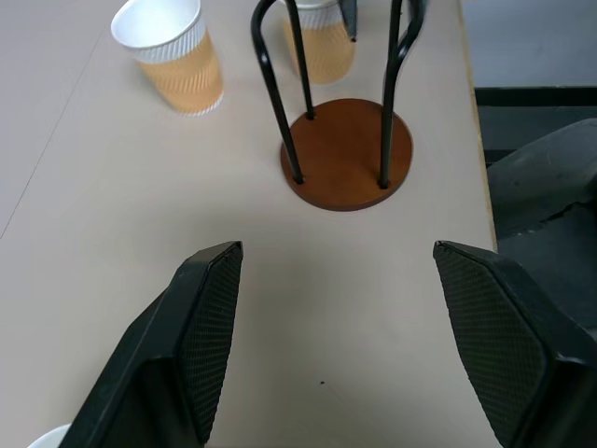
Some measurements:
Based on this photo, what's the distance between the surface at column 503, row 341 and the surface at column 561, row 202?
A: 17.9 in B: 29.0 in C: 47.0 in
-> A
Based on this photo, what's the distance between the surface at column 163, row 54 and the surface at column 18, row 427?
A: 6.8 in B: 2.5 in C: 11.2 in D: 4.1 in
-> C
Based on this photo, what's the distance between the surface at column 181, row 270 and the surface at column 248, row 160?
A: 19.9 in B: 9.6 in
-> B
What depth would a depth sensor at the camera report for the surface at column 145, row 109?
A: 4.9 in B: 14.1 in C: 8.3 in
-> B
the camera and the surface at column 248, row 160 less than 5.4 in apart?
A: No B: Yes
-> A
Is the camera more than 6 in away from the surface at column 18, row 427?
A: Yes B: No
-> A
Depth of the surface at column 503, row 341 from the viewer?
A: 2.7 in B: 5.3 in
-> A
